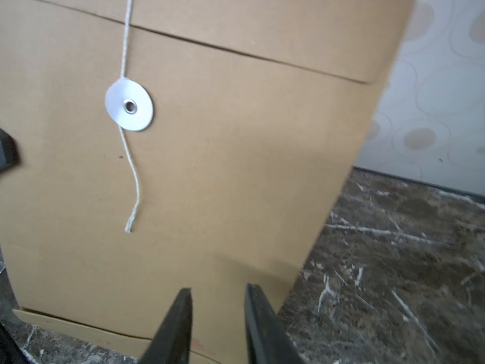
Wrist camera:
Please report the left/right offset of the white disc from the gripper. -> 4.9 cm to the left.
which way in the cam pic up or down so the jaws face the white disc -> Up.
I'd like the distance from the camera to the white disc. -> Approx. 10.6 cm.
